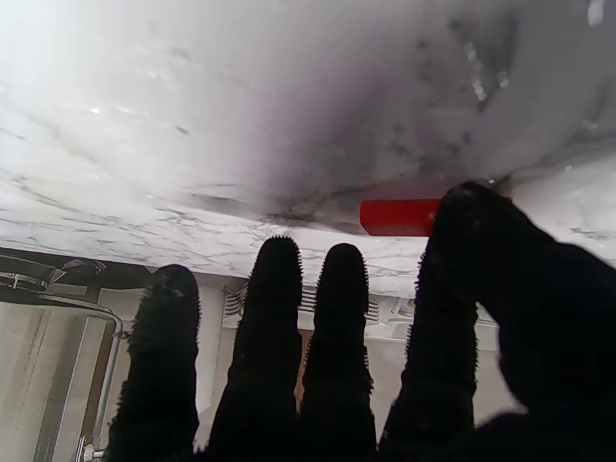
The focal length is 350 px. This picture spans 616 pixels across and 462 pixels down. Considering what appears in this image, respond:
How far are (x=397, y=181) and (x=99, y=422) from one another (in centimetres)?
46.2

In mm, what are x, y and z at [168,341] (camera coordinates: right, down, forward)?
(-39, 31, 100)

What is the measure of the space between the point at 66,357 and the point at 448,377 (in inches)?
17.84

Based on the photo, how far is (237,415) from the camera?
82 millimetres

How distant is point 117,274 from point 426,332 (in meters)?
0.449

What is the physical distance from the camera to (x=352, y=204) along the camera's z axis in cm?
11.0

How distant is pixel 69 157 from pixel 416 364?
113 millimetres

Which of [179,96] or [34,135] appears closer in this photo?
[179,96]

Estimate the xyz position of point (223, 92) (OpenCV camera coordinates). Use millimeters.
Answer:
(-14, -24, 61)

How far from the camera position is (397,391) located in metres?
0.565

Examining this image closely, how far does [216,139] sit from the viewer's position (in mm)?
80

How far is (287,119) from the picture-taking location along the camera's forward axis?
0.068 metres

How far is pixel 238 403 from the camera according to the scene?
0.084 meters

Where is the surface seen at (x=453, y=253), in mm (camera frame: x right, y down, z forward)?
(28, 4, 66)

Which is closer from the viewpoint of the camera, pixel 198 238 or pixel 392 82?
pixel 392 82

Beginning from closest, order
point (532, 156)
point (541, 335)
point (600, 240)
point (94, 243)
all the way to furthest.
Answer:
1. point (541, 335)
2. point (532, 156)
3. point (600, 240)
4. point (94, 243)

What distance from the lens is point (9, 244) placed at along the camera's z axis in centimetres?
32.3

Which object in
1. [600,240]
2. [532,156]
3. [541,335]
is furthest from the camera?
[600,240]

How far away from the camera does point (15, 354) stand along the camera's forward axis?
0.390m

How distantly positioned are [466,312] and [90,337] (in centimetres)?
45.1

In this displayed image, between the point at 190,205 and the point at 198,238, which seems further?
the point at 198,238

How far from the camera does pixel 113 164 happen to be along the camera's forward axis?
10.2 centimetres
